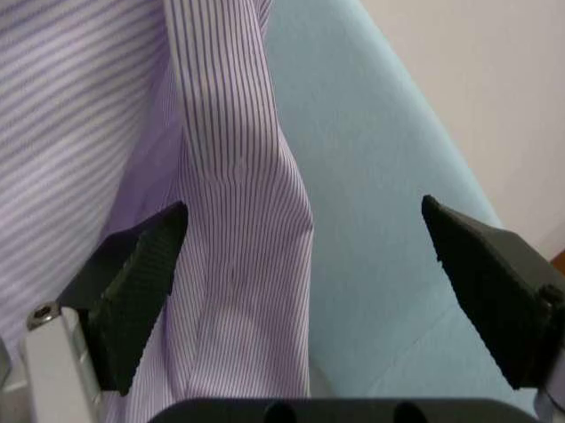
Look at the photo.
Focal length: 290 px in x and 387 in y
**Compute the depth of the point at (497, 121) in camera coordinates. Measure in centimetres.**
51.6

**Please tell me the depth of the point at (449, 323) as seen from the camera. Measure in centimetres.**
47.7

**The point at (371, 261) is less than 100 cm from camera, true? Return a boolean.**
true

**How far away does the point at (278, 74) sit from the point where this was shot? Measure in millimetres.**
469

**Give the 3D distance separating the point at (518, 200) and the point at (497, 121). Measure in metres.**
0.123

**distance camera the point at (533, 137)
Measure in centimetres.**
51.8

